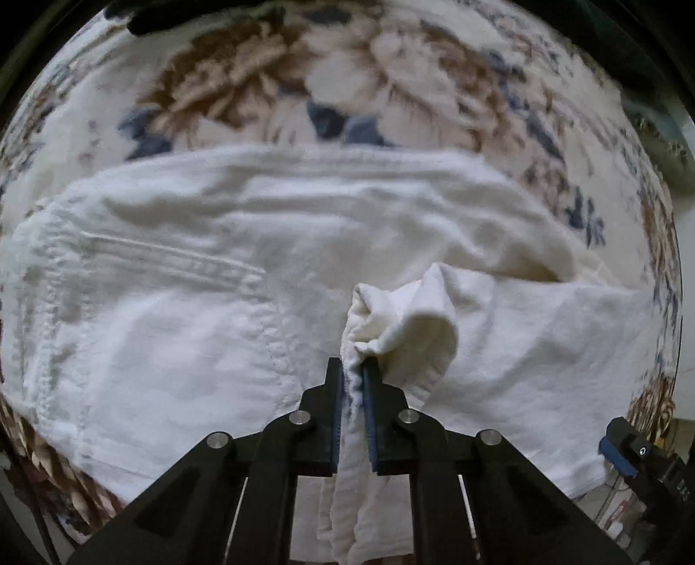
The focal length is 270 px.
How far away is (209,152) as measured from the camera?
0.391ft

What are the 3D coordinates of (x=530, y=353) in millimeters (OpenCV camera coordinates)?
(100, 31, 121)

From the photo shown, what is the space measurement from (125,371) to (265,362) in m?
0.088

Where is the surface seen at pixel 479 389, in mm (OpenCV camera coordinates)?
(65, 46, 116)

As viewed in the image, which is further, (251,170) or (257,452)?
(251,170)

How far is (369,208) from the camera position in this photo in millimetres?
130

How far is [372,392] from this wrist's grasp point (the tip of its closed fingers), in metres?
0.040

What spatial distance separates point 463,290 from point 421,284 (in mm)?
24

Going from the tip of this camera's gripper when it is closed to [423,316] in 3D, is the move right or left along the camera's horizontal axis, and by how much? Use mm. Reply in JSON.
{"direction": "right", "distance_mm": 31}

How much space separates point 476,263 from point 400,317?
56 millimetres

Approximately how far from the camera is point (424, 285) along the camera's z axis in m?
0.116

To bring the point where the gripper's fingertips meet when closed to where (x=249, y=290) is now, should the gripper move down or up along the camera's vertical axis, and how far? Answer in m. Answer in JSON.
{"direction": "up", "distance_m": 0.038}

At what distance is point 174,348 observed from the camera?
113 millimetres

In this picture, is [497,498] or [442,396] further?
[442,396]

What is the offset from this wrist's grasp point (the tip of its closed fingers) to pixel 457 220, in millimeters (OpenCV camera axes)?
(59, -76, 1)

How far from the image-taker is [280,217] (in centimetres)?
12.5

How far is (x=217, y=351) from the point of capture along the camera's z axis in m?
0.115

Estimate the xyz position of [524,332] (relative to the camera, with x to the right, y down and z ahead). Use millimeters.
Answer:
(96, 20, 123)

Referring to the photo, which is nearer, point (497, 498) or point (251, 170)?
point (497, 498)

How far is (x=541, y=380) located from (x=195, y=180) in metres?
0.227

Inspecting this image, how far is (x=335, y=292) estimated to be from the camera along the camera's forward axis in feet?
0.415

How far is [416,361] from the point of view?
117mm

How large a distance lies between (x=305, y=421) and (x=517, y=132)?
22.5 centimetres

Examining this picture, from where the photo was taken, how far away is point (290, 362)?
0.119m

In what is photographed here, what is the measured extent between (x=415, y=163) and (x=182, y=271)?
0.139m
